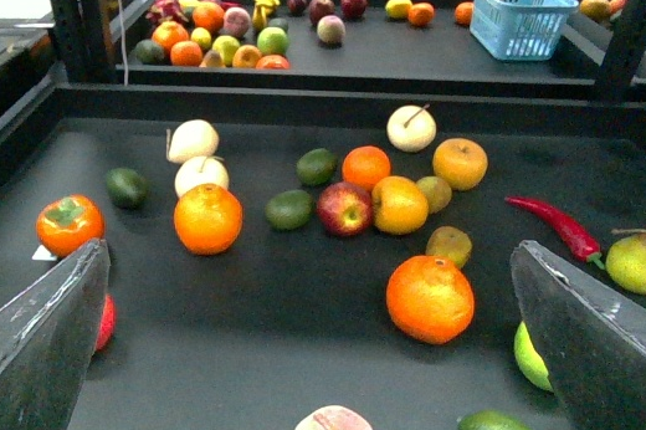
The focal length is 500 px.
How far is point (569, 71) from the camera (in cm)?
125.3
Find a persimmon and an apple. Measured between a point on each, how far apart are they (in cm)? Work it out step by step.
Persimmon: at (68, 223), depth ~ 67.8 cm
Apple: at (344, 208), depth ~ 71.1 cm
Gap in the image plane ~ 38.4 cm
Depth gap = 71.1 - 67.8 = 3.3 cm
Distance = sqrt(gap in the image plane**2 + depth gap**2) = sqrt(38.4**2 + 3.3**2) = 38.5 cm
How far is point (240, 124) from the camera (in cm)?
102.0
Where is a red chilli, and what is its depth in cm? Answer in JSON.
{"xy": [557, 225], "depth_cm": 73.3}
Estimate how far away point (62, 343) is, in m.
0.081
